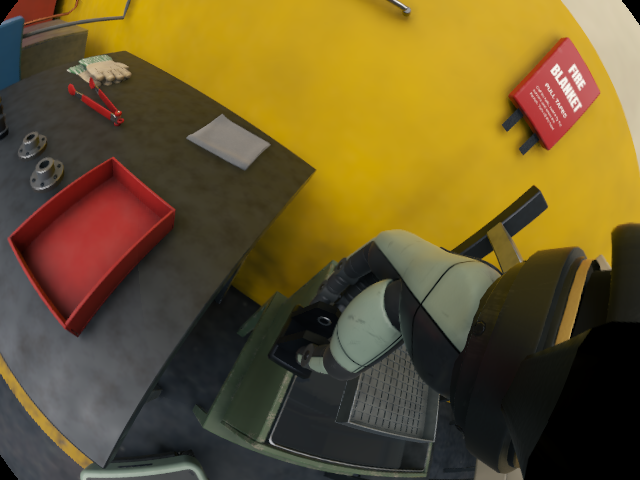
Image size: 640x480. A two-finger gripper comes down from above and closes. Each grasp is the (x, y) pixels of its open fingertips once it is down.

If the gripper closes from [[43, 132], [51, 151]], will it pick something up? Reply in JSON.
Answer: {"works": false, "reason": "slips"}

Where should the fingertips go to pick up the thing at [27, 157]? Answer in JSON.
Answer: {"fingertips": [[14, 159], [51, 139]]}

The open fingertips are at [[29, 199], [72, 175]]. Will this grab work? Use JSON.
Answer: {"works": false, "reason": "slips"}

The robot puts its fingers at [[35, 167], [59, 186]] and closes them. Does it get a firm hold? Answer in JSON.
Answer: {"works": true}

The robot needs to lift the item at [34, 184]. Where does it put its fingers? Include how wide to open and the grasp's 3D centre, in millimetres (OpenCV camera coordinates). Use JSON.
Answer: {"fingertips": [[26, 189], [69, 166]], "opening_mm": 88, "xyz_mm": [-418, -96, 165]}

